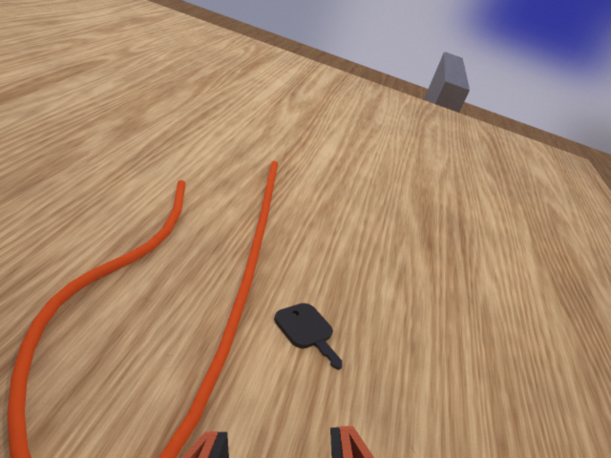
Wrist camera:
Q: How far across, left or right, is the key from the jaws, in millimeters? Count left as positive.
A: -5
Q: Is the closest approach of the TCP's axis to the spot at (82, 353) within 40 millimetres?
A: No.
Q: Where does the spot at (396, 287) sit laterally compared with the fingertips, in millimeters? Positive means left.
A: -64
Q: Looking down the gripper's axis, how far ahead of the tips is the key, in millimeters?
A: 158
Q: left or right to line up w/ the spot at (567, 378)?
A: right
